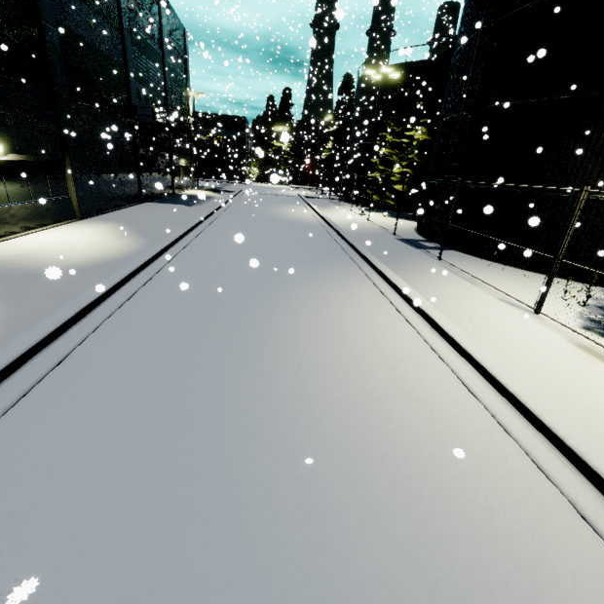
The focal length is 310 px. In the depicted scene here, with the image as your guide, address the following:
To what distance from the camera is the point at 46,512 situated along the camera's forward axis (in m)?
2.90

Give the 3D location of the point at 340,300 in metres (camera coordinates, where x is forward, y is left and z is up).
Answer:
(8.28, -1.03, 0.04)

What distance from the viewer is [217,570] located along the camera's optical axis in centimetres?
258

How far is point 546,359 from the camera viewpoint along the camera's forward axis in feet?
21.2

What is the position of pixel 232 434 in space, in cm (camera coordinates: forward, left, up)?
(388, 86, -165)

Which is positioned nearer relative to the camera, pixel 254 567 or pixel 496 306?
pixel 254 567

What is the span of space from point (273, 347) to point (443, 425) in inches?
120

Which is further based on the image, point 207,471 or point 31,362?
point 31,362

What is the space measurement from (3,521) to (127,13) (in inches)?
1036

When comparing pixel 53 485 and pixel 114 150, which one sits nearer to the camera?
pixel 53 485

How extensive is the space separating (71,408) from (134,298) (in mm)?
3780

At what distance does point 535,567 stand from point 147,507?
358 centimetres

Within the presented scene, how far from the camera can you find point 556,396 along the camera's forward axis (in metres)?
5.44

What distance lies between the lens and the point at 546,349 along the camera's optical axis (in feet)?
22.0

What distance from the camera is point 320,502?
318 cm

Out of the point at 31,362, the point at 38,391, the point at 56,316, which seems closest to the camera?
the point at 38,391

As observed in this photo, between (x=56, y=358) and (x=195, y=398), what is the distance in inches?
97.6

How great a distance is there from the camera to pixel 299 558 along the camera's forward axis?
2701 millimetres

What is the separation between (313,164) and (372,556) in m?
66.6

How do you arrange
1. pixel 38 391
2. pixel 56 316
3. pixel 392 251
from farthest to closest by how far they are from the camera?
pixel 392 251
pixel 56 316
pixel 38 391

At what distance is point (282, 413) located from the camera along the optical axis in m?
4.28

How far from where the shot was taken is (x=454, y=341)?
6159 millimetres

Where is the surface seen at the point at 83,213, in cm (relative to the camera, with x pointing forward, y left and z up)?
(1508, 1057, 427)
